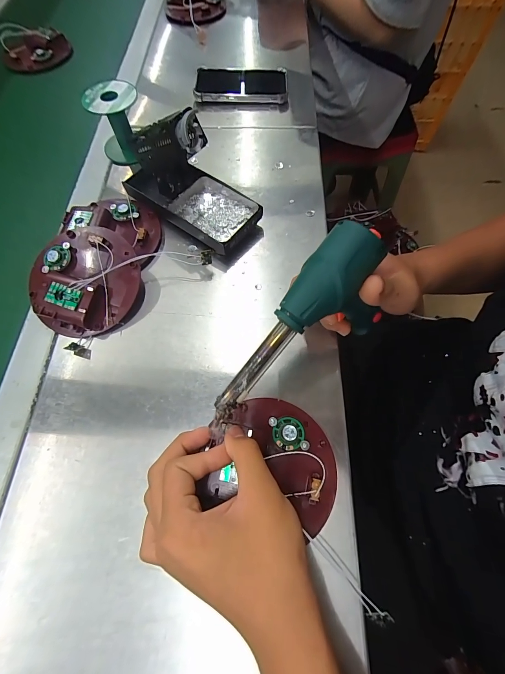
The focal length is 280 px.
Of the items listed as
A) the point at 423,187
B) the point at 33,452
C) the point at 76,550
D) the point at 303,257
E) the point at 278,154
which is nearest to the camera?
the point at 76,550

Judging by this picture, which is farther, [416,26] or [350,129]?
[350,129]

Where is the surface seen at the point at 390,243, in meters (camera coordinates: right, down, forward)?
(0.347, -0.235, 0.718)

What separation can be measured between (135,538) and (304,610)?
14.6cm

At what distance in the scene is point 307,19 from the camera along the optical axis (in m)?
0.65

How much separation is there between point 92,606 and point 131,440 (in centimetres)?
11.8

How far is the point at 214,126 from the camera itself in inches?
17.24

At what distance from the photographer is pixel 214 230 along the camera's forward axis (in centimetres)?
34.3

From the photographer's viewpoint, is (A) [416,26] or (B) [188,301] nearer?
(B) [188,301]

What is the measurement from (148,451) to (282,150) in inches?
16.71

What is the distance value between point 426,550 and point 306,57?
106.8 centimetres

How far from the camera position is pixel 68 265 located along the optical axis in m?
0.31

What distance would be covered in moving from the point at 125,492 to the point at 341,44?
958 millimetres

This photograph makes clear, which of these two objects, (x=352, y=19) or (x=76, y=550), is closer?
(x=76, y=550)

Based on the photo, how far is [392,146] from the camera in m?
0.82

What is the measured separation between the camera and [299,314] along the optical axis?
202mm

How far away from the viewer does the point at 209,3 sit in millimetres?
572

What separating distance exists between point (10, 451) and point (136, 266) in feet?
0.69

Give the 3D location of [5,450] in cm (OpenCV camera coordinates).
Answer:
(-22.3, 10.3, 25.8)

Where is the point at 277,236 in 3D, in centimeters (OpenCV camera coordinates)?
(3.1, -12.4, 35.2)

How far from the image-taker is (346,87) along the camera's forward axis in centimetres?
67.8

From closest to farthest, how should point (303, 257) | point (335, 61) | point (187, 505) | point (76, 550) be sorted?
point (187, 505) < point (76, 550) < point (303, 257) < point (335, 61)

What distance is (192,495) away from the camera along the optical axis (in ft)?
0.62
